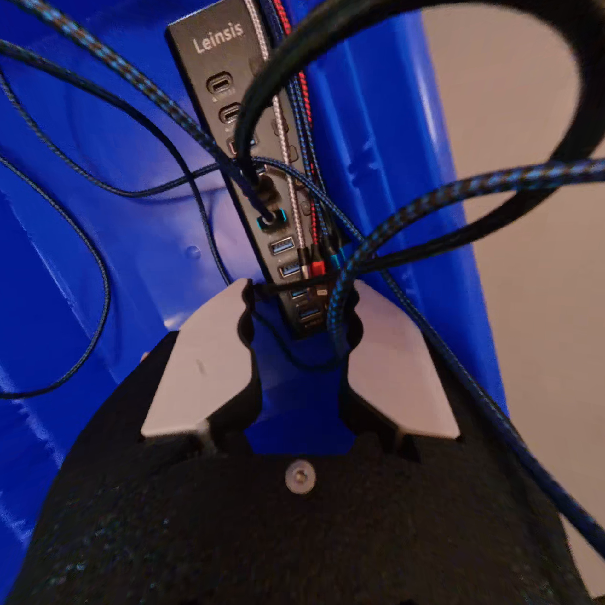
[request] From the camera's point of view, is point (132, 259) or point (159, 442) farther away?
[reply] Point (132, 259)
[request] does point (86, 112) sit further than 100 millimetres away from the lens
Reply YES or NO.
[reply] YES
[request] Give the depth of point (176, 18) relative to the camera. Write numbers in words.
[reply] One hundred thirty-seven millimetres
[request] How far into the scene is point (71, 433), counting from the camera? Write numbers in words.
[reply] One hundred forty-eight millimetres
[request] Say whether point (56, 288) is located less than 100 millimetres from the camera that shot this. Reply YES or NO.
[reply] NO
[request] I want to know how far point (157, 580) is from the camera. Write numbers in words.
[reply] Thirty-eight millimetres
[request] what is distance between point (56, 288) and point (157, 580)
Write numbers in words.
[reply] One hundred ninety-five millimetres
